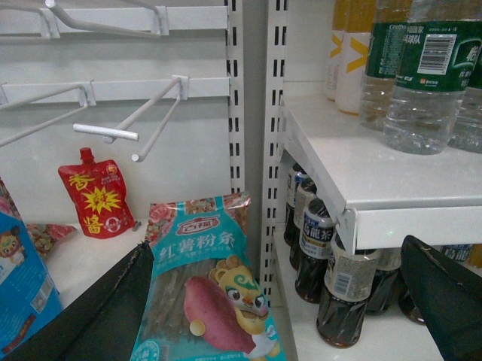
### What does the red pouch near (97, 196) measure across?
approx. 9.6 cm

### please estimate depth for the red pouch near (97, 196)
approx. 53.5 cm

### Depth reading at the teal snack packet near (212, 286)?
approx. 40.4 cm

